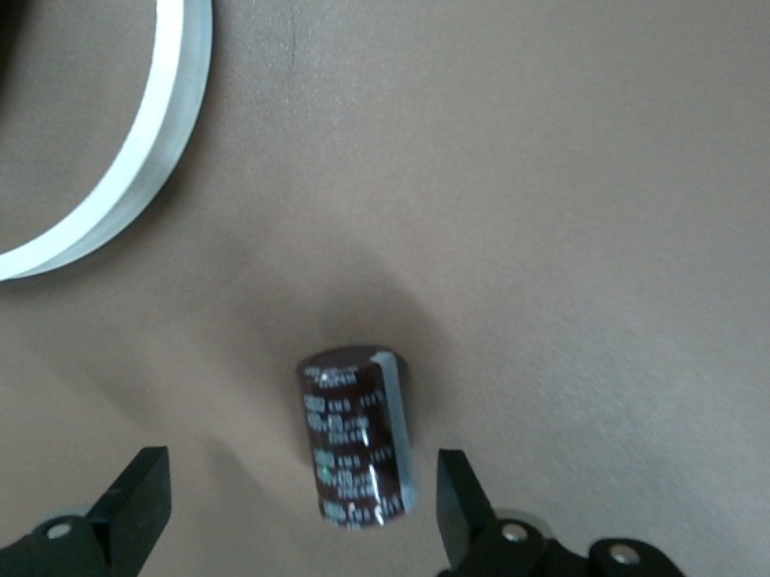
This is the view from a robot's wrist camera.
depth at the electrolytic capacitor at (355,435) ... 15 cm
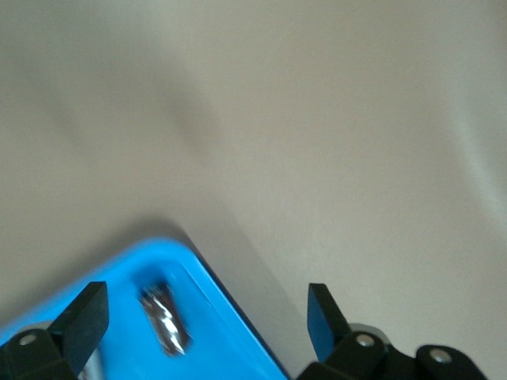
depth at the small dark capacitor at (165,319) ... 30 cm
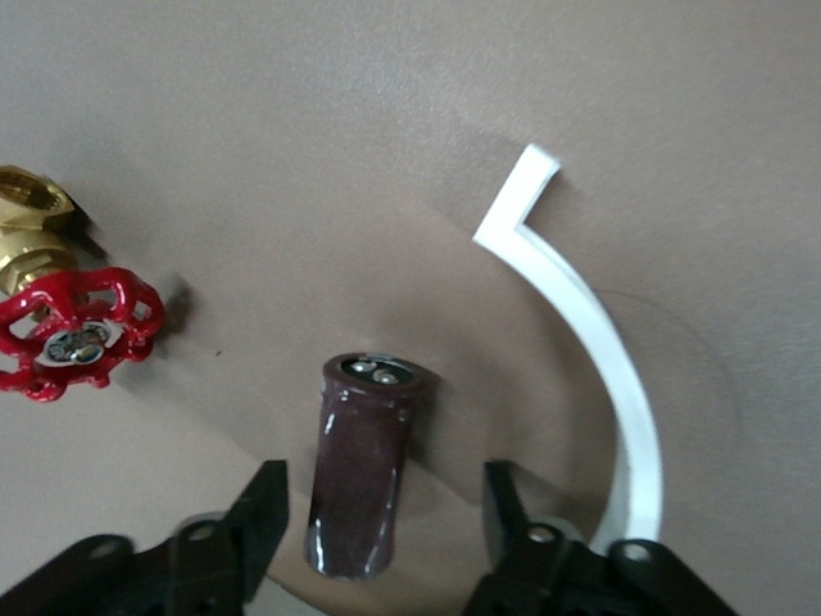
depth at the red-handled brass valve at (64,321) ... 13 cm
